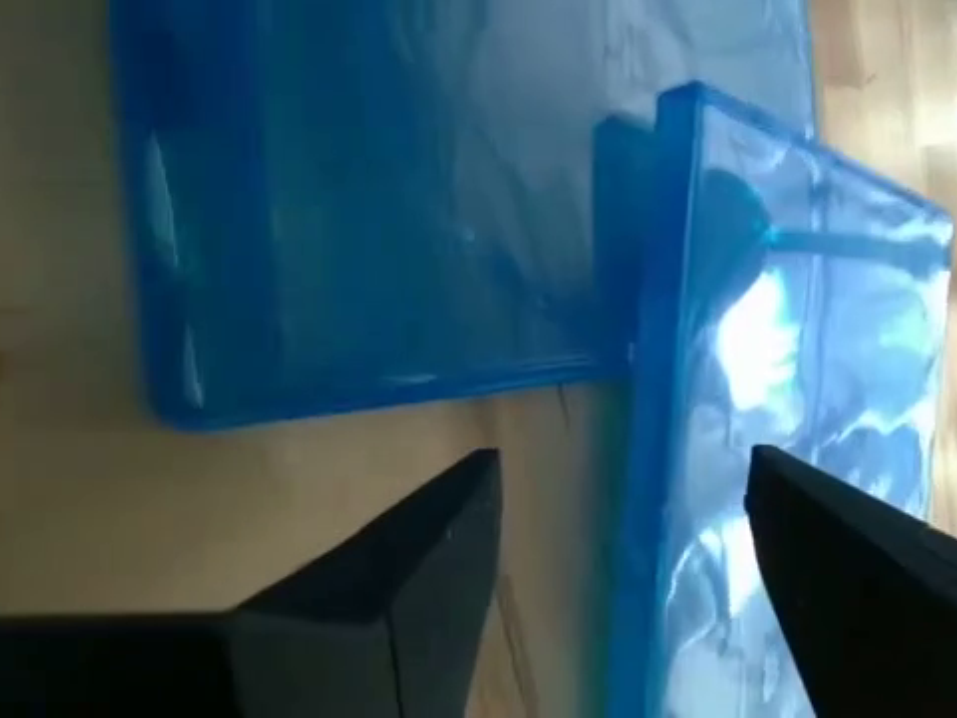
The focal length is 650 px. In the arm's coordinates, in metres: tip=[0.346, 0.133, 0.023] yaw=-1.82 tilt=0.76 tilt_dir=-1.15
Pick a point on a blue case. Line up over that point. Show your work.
Blue case: at (798, 262)
Going straight down, the gripper lands at: (528, 461)
Gap right in the picture ≈ 0.068 m
Gap up in the picture ≈ 0.048 m
Picture right, in the arm's axes = (cos(yaw), sin(yaw)) = (cos(-1.82), sin(-1.82)) = (-0.247, -0.969)
Picture up, in the arm's axes = (-sin(yaw), cos(yaw)) = (0.969, -0.247)
Move = gap right · picture right + gap up · picture up = 0.068 · (-0.247, -0.969) + 0.048 · (0.969, -0.247) = (0.030, -0.078) m
Target = tip + move = (0.346, 0.133) + (0.030, -0.078) = (0.376, 0.055) m
Length of the move = √(0.030² + (-0.078)²) = 0.084 m
Already lined up (within 0.02 m)? 0.084 ≥ 0.02, so no
